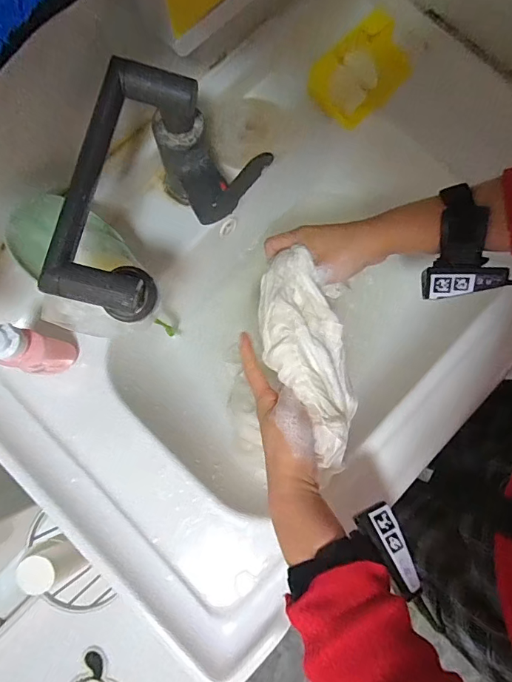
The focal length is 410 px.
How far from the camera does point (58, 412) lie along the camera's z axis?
0.434 m

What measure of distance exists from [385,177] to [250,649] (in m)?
0.574

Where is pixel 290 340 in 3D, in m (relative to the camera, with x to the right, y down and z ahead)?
(0.031, 0.000, 0.377)

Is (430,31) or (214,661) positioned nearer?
(214,661)

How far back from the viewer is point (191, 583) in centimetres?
41.3

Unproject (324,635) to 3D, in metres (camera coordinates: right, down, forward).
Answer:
(0.045, 0.194, 0.272)

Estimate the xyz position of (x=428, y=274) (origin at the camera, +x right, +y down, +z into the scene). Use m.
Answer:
(0.163, -0.063, 0.392)

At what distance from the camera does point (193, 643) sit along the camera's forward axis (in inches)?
15.36

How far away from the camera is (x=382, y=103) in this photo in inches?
20.15

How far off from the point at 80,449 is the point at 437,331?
438mm

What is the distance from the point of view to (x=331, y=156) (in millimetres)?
557

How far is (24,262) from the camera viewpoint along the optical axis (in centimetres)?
38.5

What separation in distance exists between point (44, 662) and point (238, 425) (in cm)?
65.1

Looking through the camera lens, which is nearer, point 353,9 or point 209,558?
point 209,558

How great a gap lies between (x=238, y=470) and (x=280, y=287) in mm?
228

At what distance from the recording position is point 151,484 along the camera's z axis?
433mm

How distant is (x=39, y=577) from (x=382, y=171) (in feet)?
2.104

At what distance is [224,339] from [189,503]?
0.235 meters

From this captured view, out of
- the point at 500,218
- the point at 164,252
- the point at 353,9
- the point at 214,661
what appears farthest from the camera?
the point at 353,9

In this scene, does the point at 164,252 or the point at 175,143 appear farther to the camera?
the point at 164,252

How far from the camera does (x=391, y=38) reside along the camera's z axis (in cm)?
50.7

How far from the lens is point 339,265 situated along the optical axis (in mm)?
406

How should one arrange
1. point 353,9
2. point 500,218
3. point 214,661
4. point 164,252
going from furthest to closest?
1. point 353,9
2. point 164,252
3. point 214,661
4. point 500,218
